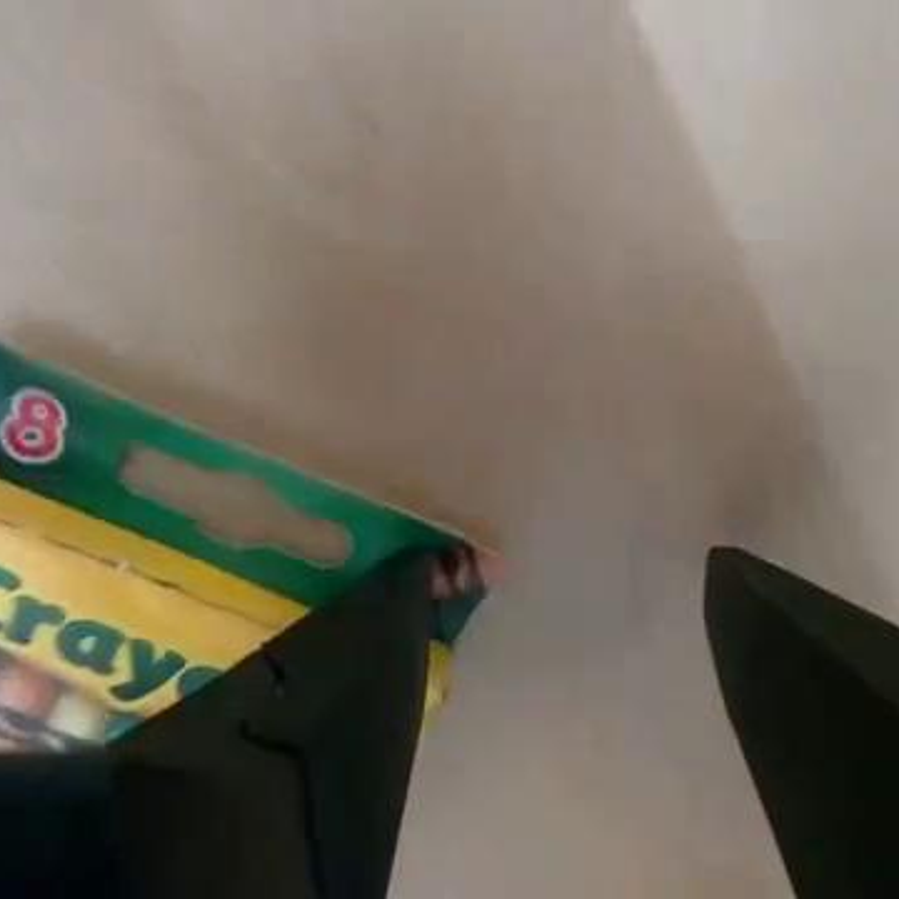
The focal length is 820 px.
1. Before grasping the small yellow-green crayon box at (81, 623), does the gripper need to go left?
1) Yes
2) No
1) Yes
